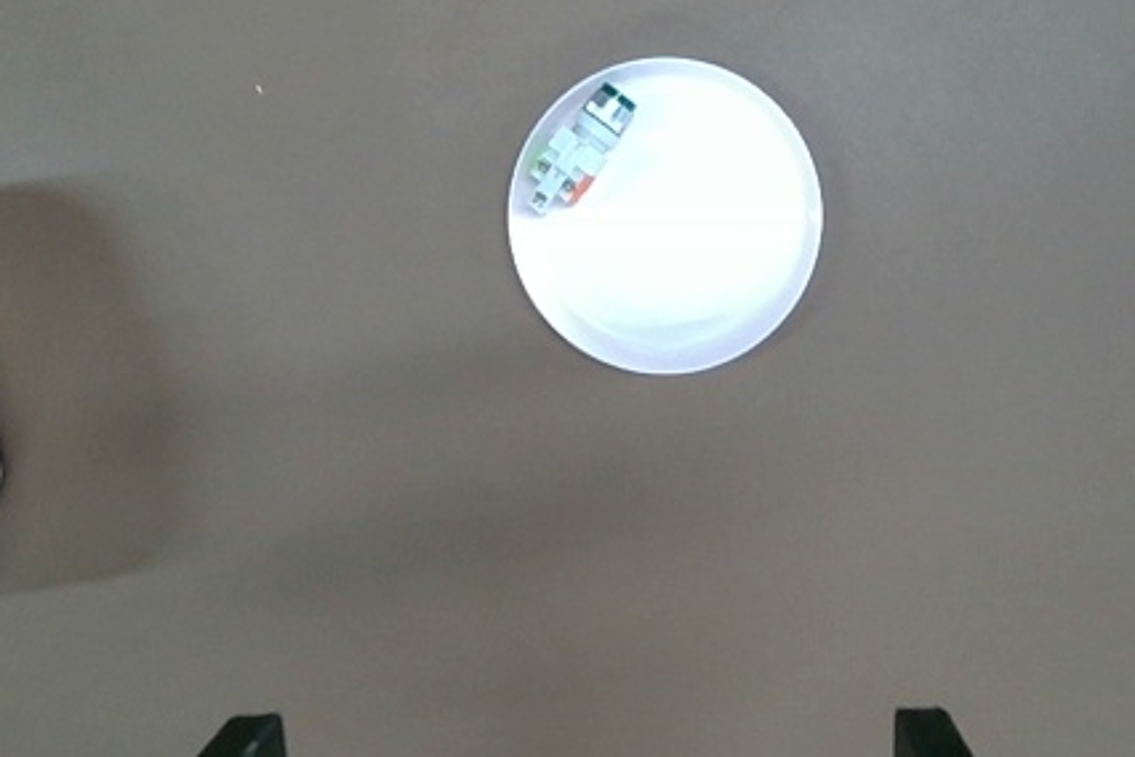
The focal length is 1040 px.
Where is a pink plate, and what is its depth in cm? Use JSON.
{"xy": [696, 257], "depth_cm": 62.5}
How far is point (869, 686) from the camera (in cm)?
66.8
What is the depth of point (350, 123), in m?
0.623
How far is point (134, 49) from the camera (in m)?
0.621
